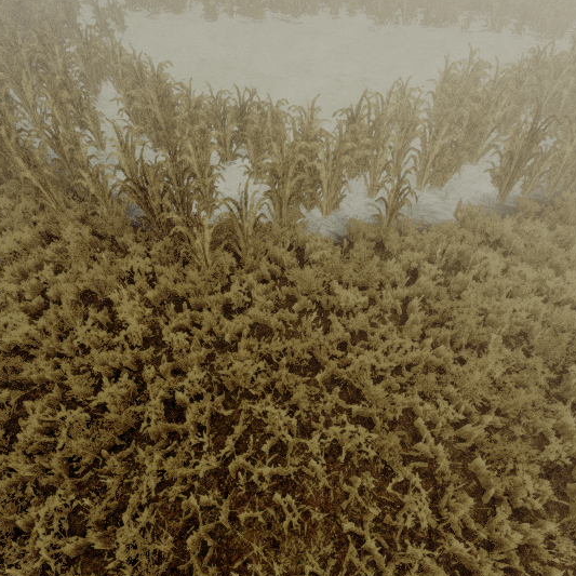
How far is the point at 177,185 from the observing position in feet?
23.6

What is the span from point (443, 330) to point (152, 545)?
4.81 m

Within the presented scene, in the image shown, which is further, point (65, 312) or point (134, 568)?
point (65, 312)

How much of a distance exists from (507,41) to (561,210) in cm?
1285

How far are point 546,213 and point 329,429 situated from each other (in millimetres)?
6613

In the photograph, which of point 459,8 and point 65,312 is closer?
point 65,312

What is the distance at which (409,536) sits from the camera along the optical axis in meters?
4.07

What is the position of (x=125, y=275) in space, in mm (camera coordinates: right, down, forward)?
(-2821, -216, 5934)

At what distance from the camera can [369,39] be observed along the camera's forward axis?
15439mm

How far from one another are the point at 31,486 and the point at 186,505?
2.04 m

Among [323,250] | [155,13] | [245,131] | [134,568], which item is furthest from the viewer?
[155,13]

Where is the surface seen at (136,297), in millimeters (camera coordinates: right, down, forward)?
(-2464, 166, 5547)

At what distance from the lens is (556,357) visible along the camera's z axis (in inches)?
201

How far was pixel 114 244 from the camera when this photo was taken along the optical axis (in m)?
6.89

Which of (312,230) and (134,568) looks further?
(312,230)

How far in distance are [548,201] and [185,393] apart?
28.3 ft

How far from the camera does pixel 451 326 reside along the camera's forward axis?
5419mm

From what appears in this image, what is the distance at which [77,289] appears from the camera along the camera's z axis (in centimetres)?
546

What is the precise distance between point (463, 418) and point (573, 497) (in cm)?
151

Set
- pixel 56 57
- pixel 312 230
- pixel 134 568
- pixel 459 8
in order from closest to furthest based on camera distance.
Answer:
pixel 134 568 → pixel 312 230 → pixel 56 57 → pixel 459 8

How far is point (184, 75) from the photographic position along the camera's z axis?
13.1 meters

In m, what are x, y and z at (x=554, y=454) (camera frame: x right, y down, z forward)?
(3.31, 2.07, 4.33)

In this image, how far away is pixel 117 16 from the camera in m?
13.8
